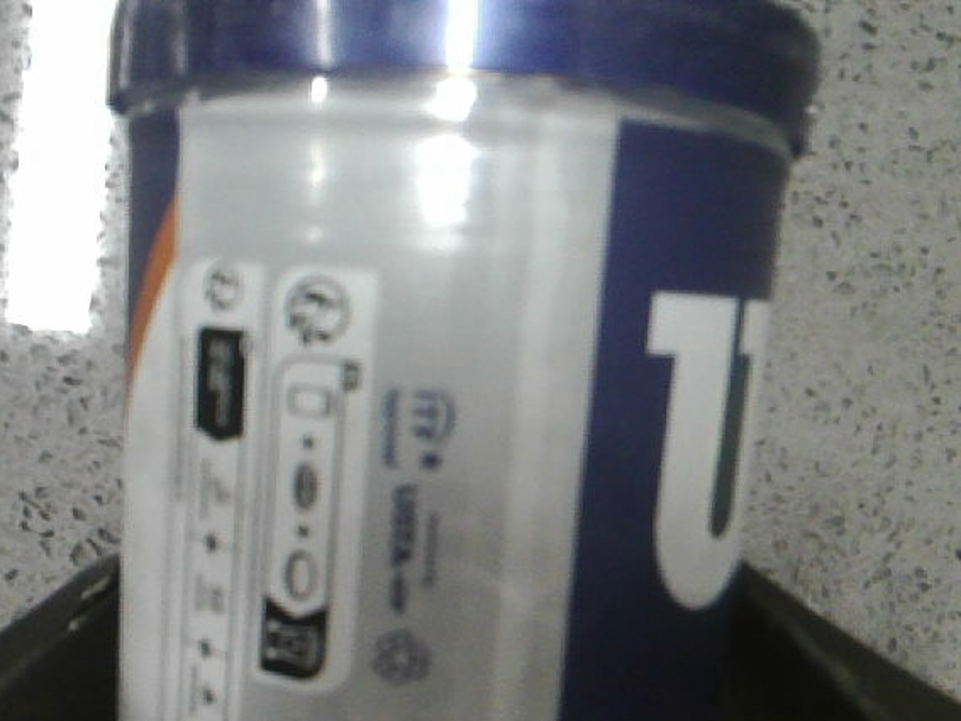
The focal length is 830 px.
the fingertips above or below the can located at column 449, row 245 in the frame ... Below
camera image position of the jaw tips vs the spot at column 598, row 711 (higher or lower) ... Higher
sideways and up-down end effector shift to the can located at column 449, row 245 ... Right by 0.0 cm, up by 5.8 cm
